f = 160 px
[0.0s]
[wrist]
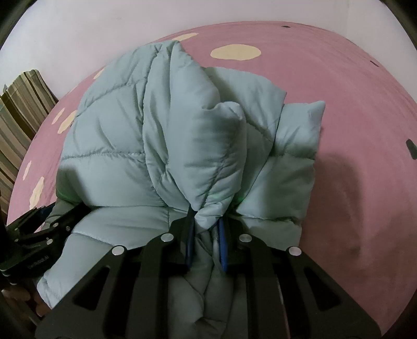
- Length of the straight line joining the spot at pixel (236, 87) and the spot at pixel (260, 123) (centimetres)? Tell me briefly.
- Roughly 2.9 centimetres.
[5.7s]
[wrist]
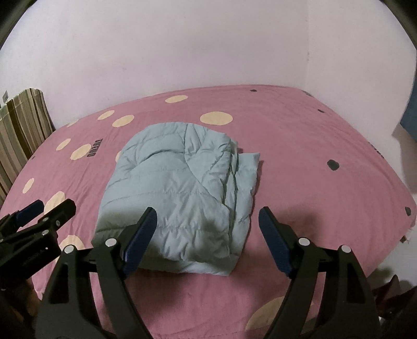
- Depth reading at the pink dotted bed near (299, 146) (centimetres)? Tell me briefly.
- Around 37.8 centimetres.
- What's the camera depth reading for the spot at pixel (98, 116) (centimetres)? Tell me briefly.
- About 69.1 centimetres from the camera.
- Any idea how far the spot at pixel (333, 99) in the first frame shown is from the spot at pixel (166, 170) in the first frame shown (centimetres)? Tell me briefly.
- My estimate is 23.3 centimetres.
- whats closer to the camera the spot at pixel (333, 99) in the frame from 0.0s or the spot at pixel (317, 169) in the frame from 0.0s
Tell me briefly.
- The spot at pixel (317, 169) in the frame from 0.0s is nearer.
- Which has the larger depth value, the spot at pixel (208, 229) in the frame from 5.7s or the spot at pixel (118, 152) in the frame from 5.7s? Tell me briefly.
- The more distant is the spot at pixel (118, 152) in the frame from 5.7s.
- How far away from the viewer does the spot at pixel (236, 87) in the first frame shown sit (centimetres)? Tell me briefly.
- The spot at pixel (236, 87) in the first frame shown sits about 9.7 centimetres away.
